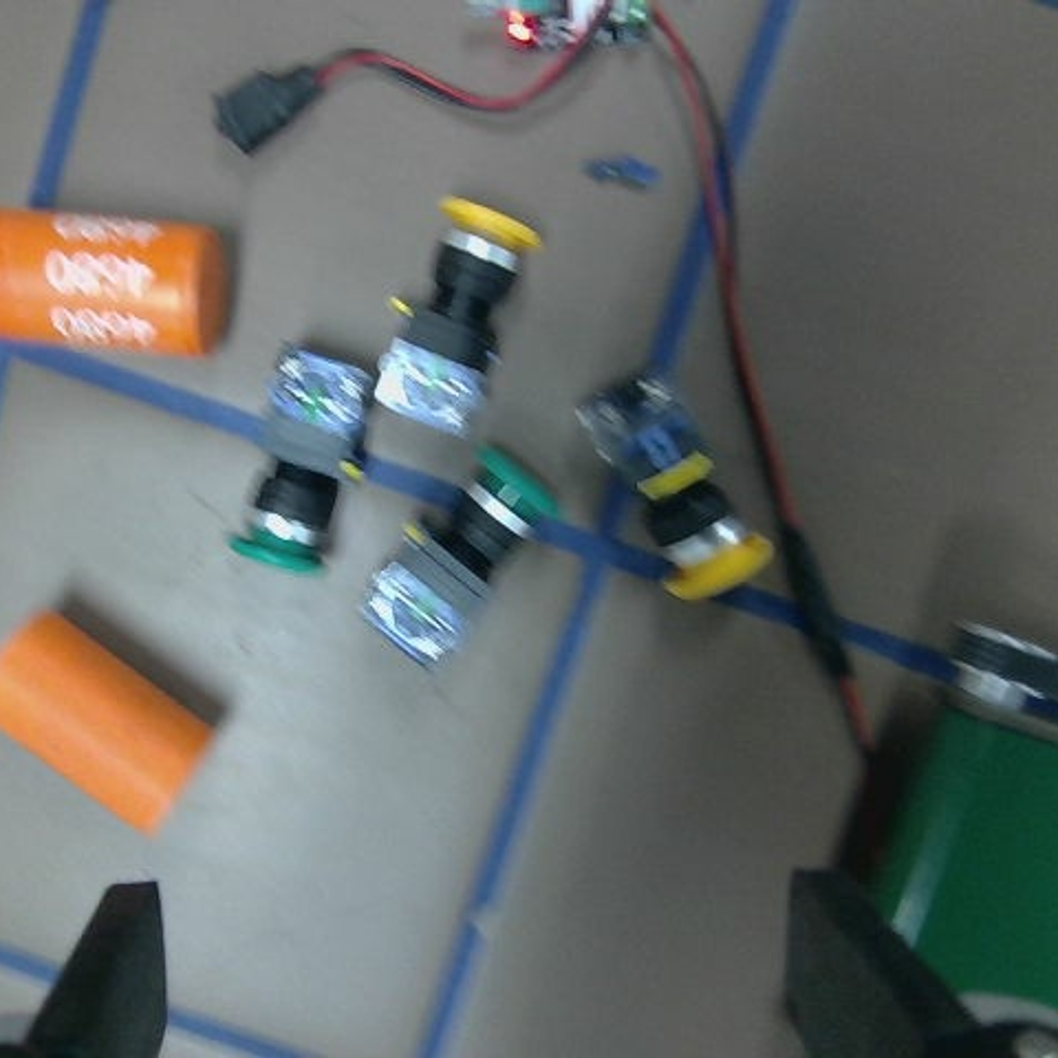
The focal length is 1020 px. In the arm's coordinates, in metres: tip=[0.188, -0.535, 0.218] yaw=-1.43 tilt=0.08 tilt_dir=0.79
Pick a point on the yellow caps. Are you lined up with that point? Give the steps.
Yellow caps: at (490, 221)
Going straight down, the gripper lands at: (455, 653)
Gap right in the picture: about 0.015 m
Gap up in the picture: about 0.158 m
Picture right, in the arm's axes = (cos(yaw), sin(yaw)) = (cos(-1.43), sin(-1.43)) = (0.140, -0.990)
Picture up, in the arm's axes = (-sin(yaw), cos(yaw)) = (0.990, 0.140)
Move = gap right * picture right + gap up * picture up = 0.015 * (0.140, -0.990) + 0.158 * (0.990, 0.140) = (0.159, 0.007) m
Goal = tip + move = (0.188, -0.535) + (0.159, 0.007) = (0.347, -0.528) m
Length of the move = sqrt(0.159^2 + 0.007^2) = 0.159 m
Lined up (within 0.02 m)? 0.159 >= 0.02, so no
